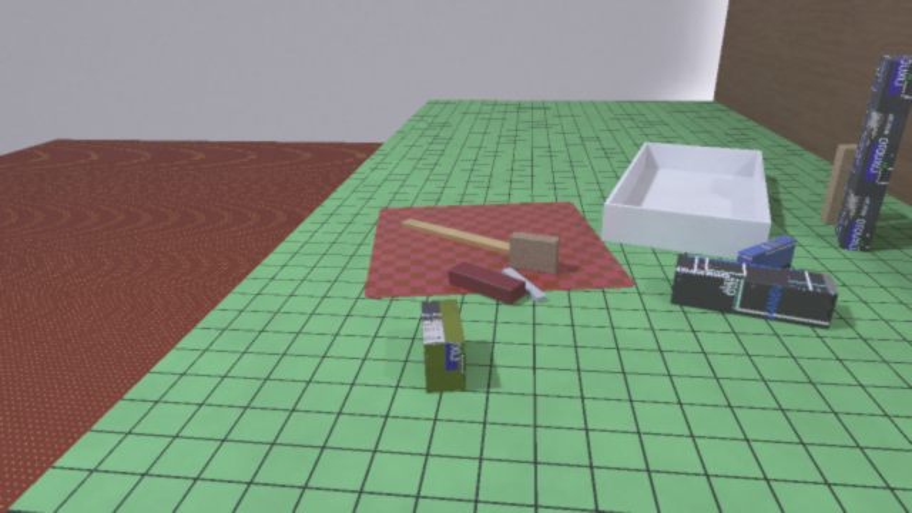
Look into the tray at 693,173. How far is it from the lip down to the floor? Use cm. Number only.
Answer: 4.1
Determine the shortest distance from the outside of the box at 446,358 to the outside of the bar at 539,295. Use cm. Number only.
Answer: 10.2
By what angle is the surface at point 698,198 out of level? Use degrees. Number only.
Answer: 0
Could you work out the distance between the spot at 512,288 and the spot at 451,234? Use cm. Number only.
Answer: 17.9
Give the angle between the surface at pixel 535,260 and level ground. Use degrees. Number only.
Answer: 90
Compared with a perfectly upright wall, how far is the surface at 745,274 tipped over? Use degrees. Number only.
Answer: 88
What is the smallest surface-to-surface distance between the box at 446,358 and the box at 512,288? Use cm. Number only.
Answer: 8.1
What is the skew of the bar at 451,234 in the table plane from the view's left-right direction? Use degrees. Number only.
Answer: 36
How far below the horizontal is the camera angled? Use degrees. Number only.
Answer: 24
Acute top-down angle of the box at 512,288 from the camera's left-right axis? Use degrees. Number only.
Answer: 40
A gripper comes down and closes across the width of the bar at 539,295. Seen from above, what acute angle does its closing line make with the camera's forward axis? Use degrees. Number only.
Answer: 66
